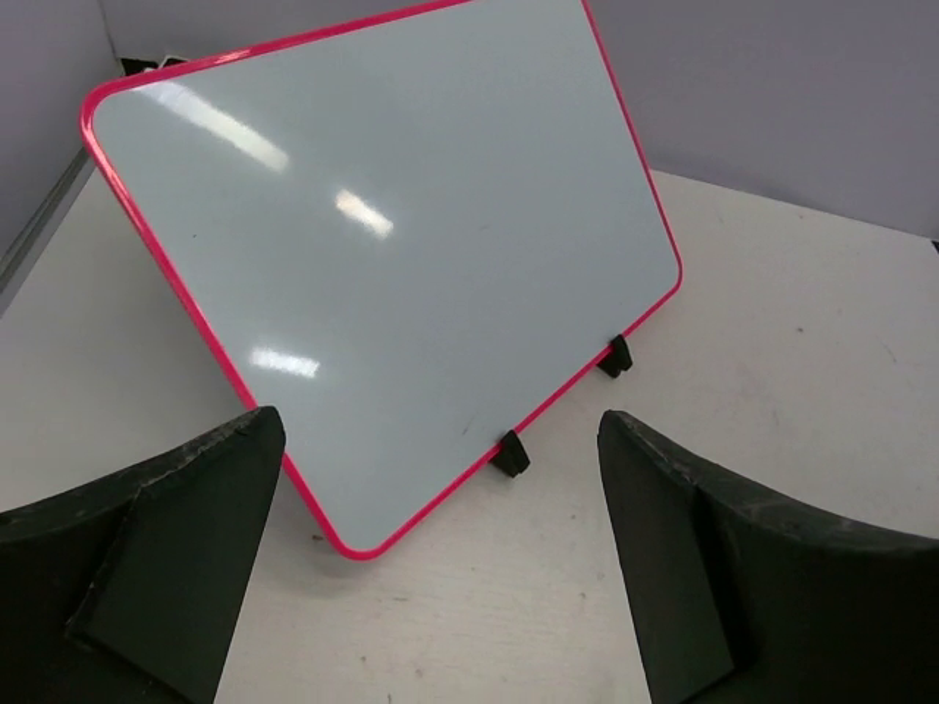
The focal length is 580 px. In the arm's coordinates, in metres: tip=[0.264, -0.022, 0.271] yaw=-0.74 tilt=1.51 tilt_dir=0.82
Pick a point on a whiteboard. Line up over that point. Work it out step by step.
Whiteboard: at (396, 211)
Spot straight below the gripper: (346, 622)
Offset right in the picture ≈ -0.007 m, ignoring height (the point only appears right of the landing spot because of the viewpoint)
Offset up in the picture ≈ 0.224 m
Picture right, in the arm's axes = (cos(yaw), sin(yaw)) = (cos(-0.74), sin(-0.74)) = (0.738, -0.674)
Picture up, in the arm's axes = (-sin(yaw), cos(yaw)) = (0.674, 0.738)
Move = offset right × picture right + offset up × picture up = -0.007 × (0.738, -0.674) + 0.224 × (0.674, 0.738) = (0.146, 0.170) m
New position = tip + move = (0.264, -0.022) + (0.146, 0.170) = (0.410, 0.148) m
Length of the move = √(0.146² + 0.170²) = 0.224 m
Lined up before moving (within 0.02 m)? 0.224 ≥ 0.02, so no
